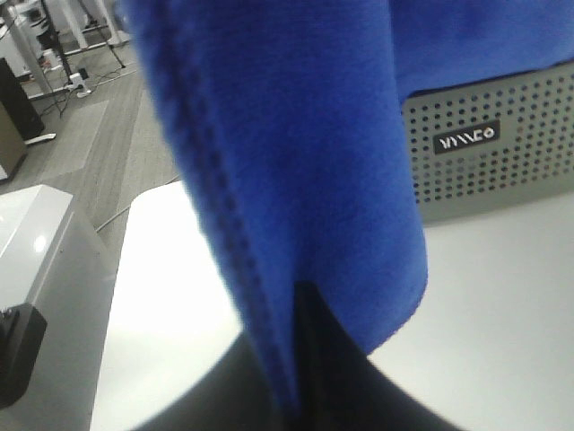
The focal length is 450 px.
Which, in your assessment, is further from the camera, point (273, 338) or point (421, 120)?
point (421, 120)

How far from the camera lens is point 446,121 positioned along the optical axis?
0.376 m

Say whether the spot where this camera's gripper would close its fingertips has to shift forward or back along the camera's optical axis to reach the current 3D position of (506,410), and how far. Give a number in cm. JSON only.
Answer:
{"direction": "forward", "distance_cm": 18.7}

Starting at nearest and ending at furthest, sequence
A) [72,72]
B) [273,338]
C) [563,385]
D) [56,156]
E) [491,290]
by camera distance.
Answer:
1. [273,338]
2. [563,385]
3. [491,290]
4. [56,156]
5. [72,72]

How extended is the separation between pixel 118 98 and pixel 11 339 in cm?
287.0

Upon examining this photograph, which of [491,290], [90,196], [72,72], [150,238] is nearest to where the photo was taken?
[491,290]

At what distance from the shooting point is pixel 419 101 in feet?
1.185

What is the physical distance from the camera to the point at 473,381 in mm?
329

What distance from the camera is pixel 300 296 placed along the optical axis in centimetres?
10.6

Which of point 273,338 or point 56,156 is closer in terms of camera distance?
point 273,338

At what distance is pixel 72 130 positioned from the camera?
2760mm

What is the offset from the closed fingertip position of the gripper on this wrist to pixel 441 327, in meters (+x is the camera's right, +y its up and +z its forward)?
(0.126, -0.073, 0.249)

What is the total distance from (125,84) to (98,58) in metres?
0.976

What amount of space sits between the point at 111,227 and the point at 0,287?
0.885 m

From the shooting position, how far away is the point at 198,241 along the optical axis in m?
0.536

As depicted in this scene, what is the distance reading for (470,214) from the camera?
1.488ft

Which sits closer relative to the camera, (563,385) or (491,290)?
(563,385)

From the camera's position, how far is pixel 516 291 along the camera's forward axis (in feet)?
1.244

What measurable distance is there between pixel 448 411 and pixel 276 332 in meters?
0.283

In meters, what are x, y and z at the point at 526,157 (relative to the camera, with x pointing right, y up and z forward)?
(0.215, 0.038, 0.407)

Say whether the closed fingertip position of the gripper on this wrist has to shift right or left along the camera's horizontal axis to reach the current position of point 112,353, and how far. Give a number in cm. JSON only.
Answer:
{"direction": "left", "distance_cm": 16.7}

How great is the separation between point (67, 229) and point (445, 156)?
40.73 inches

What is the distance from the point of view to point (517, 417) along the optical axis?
302 millimetres

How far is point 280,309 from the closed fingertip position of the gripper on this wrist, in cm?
2.0

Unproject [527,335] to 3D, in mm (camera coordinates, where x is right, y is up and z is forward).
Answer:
(184, -103, 346)

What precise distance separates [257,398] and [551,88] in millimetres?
382

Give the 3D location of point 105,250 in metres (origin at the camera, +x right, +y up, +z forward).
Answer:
(-0.544, -0.150, 1.350)
